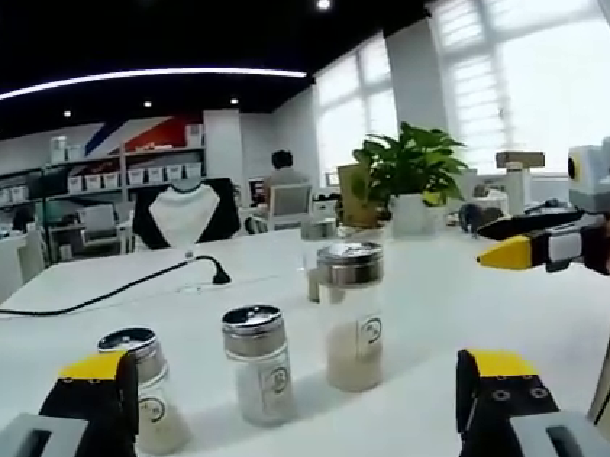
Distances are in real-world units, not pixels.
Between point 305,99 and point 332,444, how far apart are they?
4.911m

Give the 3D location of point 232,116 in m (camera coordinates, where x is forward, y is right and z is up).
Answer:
(5.142, -1.308, 2.028)

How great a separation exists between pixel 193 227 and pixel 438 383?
3.757ft

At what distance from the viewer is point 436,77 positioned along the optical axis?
93.18 inches

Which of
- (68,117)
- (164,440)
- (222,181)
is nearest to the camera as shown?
(164,440)

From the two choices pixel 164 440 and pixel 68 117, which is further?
pixel 68 117

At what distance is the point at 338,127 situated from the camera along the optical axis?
3915mm

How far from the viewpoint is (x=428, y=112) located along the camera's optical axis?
2558 mm

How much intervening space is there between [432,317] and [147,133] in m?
5.397

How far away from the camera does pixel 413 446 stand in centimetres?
15.7

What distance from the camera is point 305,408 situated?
0.711ft

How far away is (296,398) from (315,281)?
23.1 centimetres

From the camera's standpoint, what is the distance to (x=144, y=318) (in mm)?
407

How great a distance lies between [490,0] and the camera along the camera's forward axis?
1.637m

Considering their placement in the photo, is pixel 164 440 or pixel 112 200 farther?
pixel 112 200

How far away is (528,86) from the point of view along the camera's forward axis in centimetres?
164.5

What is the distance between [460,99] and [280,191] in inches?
71.41

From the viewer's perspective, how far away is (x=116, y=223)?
403.6cm

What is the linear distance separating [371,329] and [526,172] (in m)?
1.726

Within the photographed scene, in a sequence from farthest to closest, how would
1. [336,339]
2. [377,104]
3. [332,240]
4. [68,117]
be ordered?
[68,117] > [377,104] > [332,240] > [336,339]

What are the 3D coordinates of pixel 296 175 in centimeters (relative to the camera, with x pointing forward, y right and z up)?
(278.7, -8.0, 48.8)

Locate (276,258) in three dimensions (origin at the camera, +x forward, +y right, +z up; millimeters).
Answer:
(781, -75, -77)

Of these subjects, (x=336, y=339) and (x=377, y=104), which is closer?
(x=336, y=339)
